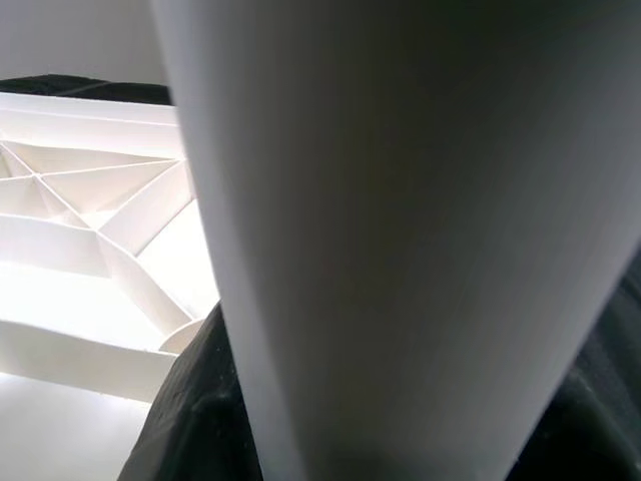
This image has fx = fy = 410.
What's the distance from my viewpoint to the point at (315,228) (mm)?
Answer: 51
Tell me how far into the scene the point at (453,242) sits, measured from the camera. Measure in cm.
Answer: 4.9
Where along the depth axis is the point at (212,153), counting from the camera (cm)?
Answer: 5.8
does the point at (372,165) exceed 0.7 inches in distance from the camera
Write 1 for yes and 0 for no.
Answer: 1
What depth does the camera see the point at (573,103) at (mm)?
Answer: 44
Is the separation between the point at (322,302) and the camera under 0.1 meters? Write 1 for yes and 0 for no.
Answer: 1
